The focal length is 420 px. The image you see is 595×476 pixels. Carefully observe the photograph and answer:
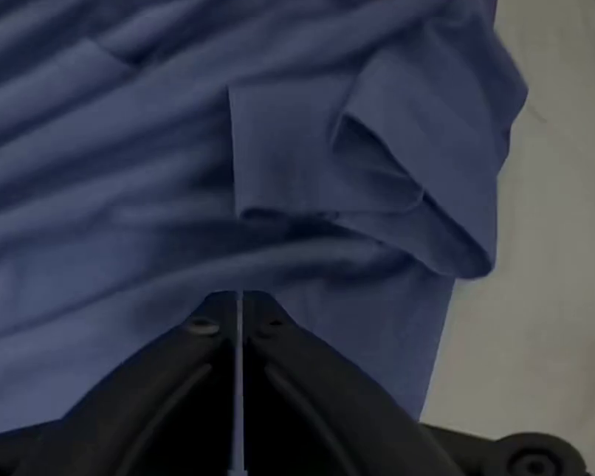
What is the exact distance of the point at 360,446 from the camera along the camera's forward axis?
2.49 inches

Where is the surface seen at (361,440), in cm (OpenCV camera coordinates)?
(1.1, 3.3, 6.4)

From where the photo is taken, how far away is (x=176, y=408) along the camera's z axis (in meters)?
0.072

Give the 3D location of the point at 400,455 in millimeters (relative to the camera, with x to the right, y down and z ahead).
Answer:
(16, 34, 61)

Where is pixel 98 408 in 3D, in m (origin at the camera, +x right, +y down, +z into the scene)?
(-0.033, 0.032, 0.066)

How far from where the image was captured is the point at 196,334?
3.64 inches

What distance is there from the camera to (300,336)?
94 mm

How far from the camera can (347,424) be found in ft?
0.224

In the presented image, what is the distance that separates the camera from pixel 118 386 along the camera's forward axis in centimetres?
7.3

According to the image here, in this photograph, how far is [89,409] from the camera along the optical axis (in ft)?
0.214

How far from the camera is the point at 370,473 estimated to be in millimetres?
58

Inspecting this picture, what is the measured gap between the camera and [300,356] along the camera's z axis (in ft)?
0.286
